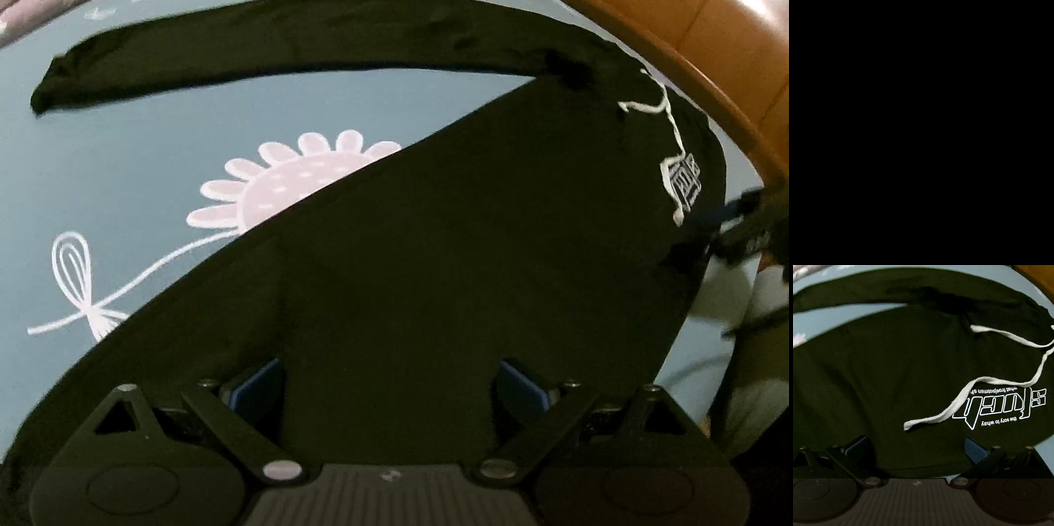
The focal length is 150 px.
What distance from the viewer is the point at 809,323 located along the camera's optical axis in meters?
0.237

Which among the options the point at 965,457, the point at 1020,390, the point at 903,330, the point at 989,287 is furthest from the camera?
the point at 989,287

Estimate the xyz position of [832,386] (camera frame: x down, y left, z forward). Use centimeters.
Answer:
(-1.3, 11.5, 16.5)

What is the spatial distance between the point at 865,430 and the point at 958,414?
10.2cm

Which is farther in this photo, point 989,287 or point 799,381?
point 989,287

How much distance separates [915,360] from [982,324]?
0.132 meters

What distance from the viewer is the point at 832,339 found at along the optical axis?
19.8 cm

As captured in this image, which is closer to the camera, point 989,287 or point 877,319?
point 877,319

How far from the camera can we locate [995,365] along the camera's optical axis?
18.6 cm

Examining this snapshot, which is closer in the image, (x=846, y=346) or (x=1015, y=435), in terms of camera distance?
(x=1015, y=435)

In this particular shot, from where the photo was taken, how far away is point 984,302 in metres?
0.225

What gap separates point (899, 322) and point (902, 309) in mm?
35

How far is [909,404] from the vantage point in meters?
0.162

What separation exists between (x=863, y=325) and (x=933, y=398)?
16.5 cm

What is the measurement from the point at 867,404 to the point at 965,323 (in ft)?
0.620

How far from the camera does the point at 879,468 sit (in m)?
0.139

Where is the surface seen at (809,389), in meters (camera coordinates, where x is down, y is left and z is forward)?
(-0.010, 0.157, 0.162)

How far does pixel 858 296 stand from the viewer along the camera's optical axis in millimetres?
259

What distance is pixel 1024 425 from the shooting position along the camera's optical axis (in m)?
0.158

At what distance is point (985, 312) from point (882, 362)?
0.198 m

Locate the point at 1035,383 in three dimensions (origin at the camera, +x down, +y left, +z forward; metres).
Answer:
(-0.019, -0.166, 0.174)

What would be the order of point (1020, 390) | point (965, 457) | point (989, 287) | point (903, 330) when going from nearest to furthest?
point (965, 457)
point (1020, 390)
point (903, 330)
point (989, 287)

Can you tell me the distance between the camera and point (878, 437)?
5.85 inches
